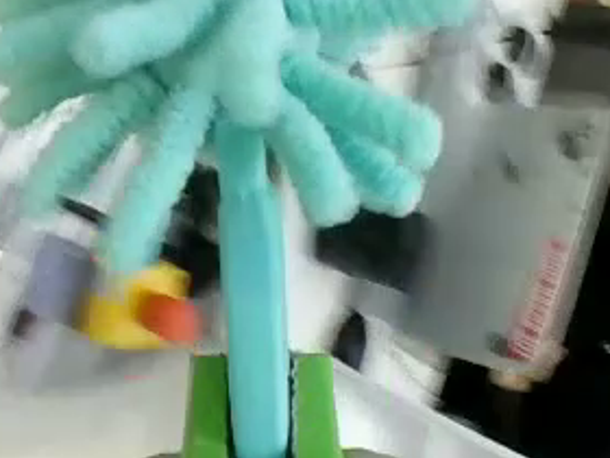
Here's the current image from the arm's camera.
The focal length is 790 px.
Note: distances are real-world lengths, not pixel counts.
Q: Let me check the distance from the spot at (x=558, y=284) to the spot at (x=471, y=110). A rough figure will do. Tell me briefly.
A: About 28 cm.
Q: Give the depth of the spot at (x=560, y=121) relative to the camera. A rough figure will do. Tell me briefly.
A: Depth: 95 cm.
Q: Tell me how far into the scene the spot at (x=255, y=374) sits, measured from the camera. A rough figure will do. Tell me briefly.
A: Close to 12 cm.
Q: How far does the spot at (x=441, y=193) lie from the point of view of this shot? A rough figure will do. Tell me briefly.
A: Depth: 101 cm.
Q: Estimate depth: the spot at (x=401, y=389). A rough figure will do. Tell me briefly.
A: Somewhere near 103 cm.
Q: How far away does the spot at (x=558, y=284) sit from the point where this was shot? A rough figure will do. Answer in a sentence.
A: That's 87 cm.
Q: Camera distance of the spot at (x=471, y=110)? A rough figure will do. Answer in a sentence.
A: That's 103 cm.
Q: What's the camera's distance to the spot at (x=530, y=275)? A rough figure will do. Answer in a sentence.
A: It's 89 cm away.
